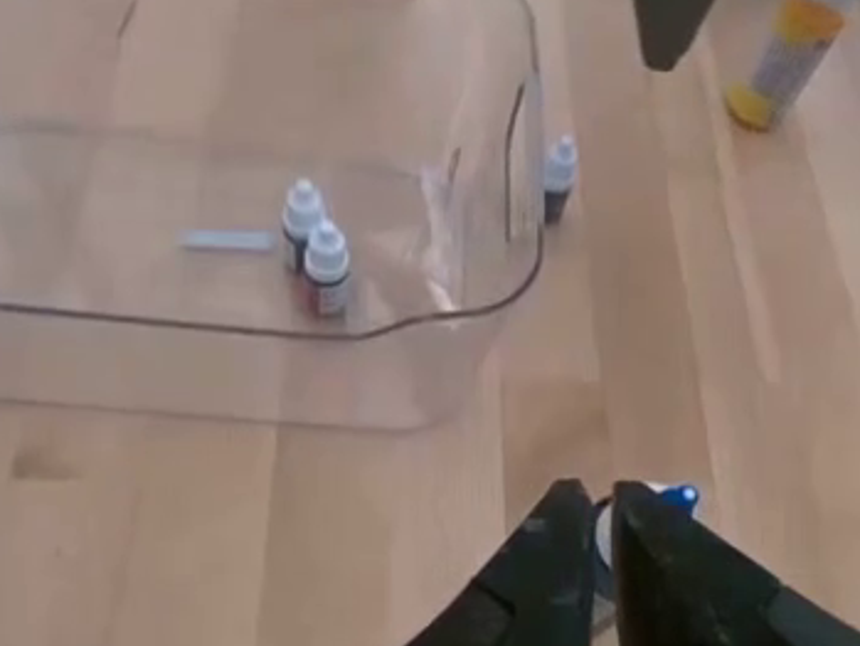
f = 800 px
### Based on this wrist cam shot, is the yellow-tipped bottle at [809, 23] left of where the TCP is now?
Nope

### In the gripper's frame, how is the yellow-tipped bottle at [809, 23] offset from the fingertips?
Right: 14.2 cm, then up: 9.2 cm, then forward: 35.1 cm

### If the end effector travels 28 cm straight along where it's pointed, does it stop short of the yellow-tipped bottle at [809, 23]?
Yep

